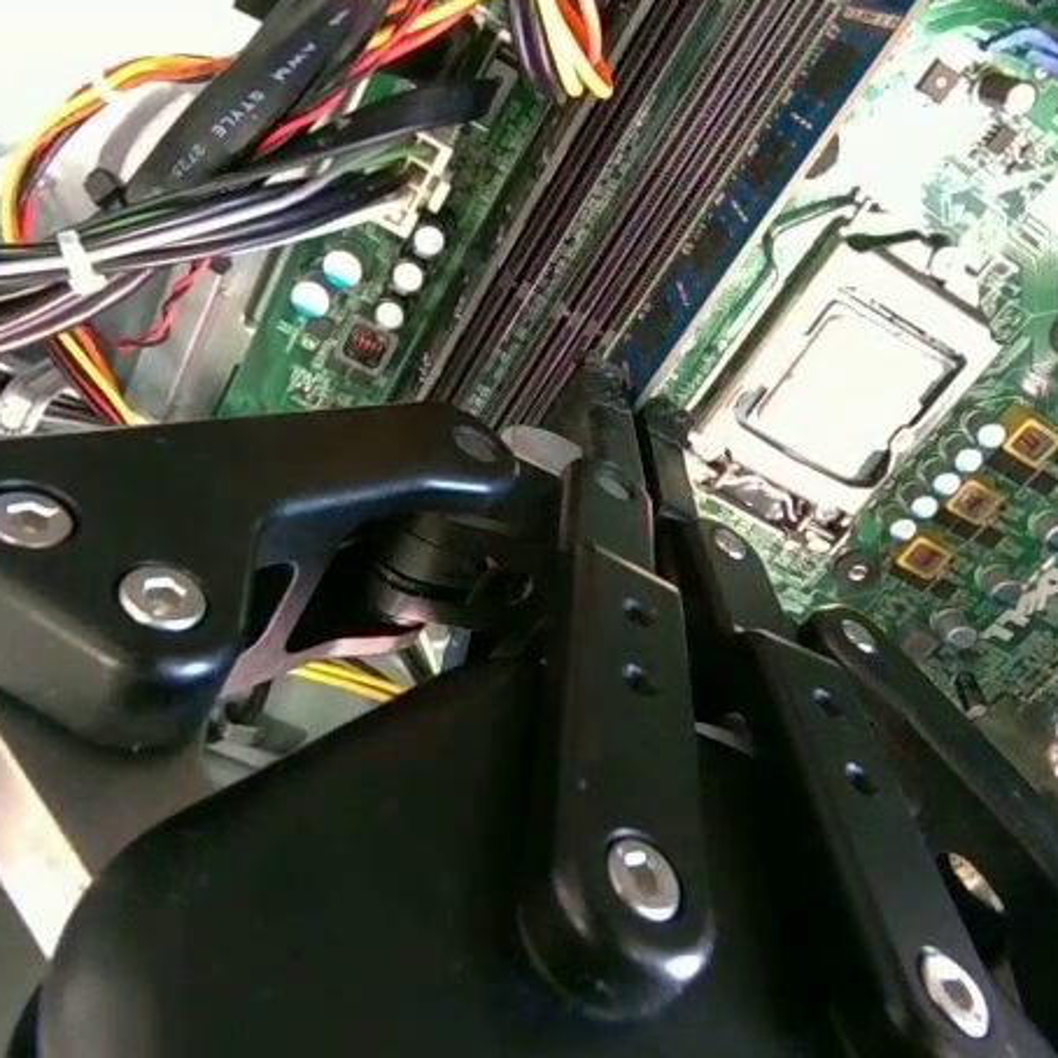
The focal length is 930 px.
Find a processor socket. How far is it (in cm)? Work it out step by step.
Position in the image: (865, 353)
Endpoints: (771, 480), (925, 275)
Span in the image = sqrt((925 - 771)^2 + (480 - 275)^2) = 256 px
Real span: about 5.4 cm
Distance = focal length * real span / span in the image = 930 * 5.4 / 256 = 19.6 cm
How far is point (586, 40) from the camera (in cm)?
11.6
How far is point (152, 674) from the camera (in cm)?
6.6
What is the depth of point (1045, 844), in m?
0.092
